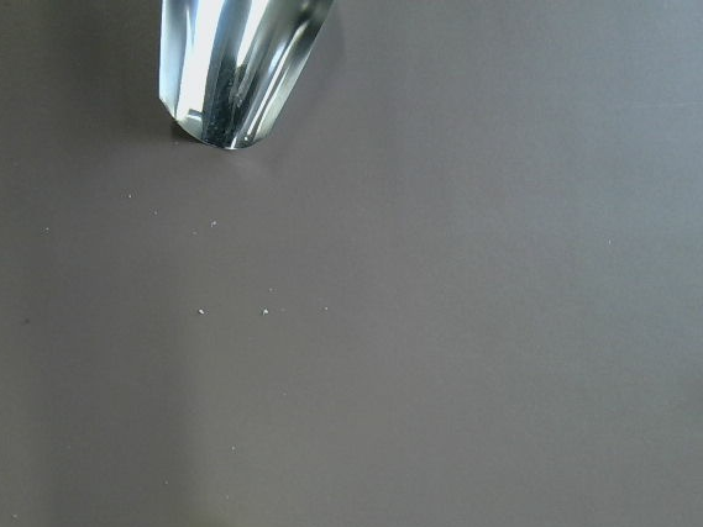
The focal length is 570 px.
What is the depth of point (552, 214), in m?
0.365
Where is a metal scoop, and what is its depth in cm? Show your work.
Position in the image: (231, 54)
Endpoints: (159, 74), (298, 74)
Size in the image = 298 − 159 = 139 px
True size ≈ 7.9 cm
Distance from the camera = focal length × true size ÷ size in the image = 570 × 7.9 ÷ 139 = 32.4 cm
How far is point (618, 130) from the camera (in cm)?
36.6
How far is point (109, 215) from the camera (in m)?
0.355
